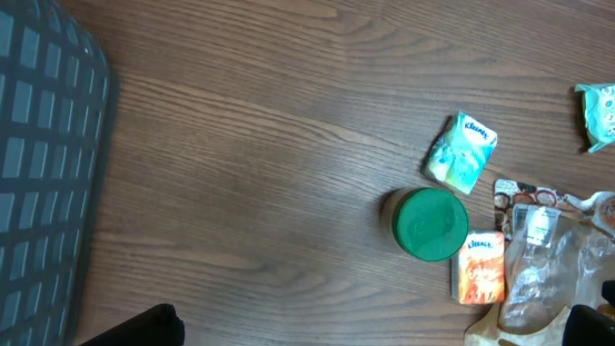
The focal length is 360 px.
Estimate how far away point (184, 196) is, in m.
0.374
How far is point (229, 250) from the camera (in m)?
0.381
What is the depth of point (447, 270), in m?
0.406
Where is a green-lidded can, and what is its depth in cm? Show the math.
Location: (426, 220)
Edge pixels: (425, 188), (425, 260)
Size in the image = 260 - 188 = 72 px
True size ≈ 6.3 cm
Depth = focal length * true size / size in the image = 360 * 6.3 / 72 = 31.5 cm
